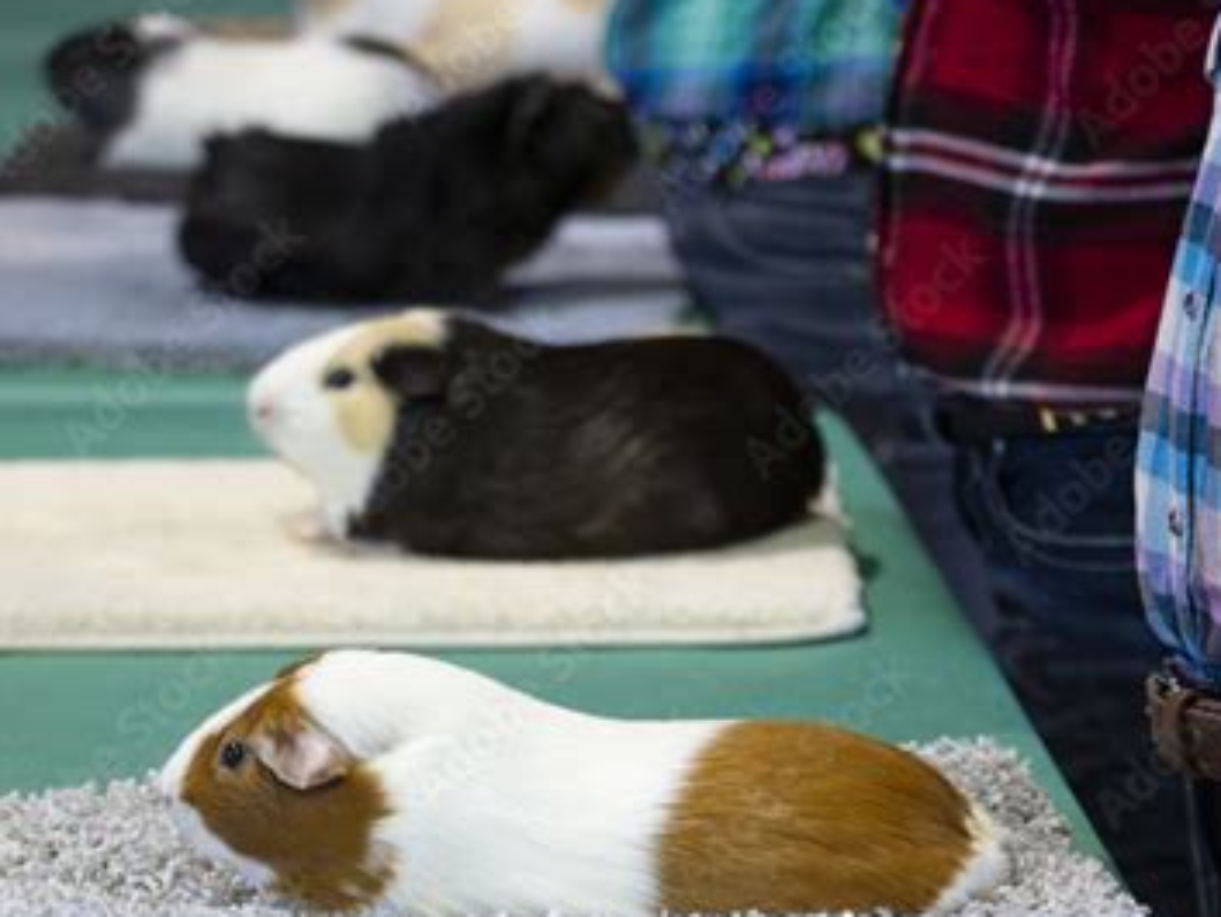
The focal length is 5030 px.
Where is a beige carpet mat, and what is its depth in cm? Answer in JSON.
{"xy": [299, 576], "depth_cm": 218.7}
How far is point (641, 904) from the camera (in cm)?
168.1
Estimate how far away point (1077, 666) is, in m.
2.163
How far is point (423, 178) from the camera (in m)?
2.724
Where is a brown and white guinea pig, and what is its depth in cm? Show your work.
Position in the image: (562, 804)
Opposite edges: (167, 769), (997, 846)
Size in pixels = √((997 - 167)² + (846 - 769)²) = 834 px
Actual size ≈ 28.1 cm
Depth = focal length × actual size / size in pixels = 5030 × 28.1 / 834 = 169.5 cm
